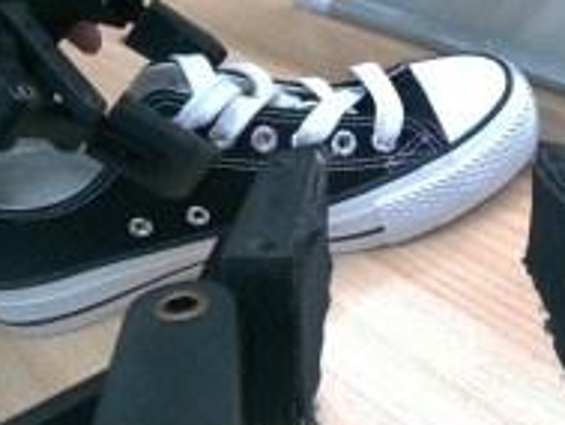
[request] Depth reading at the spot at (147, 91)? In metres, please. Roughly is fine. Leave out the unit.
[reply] 0.25
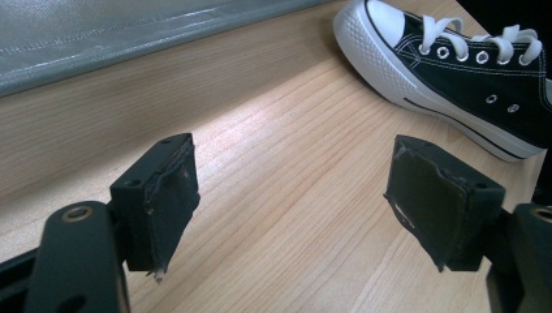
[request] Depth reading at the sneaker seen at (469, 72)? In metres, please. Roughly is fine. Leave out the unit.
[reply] 0.23
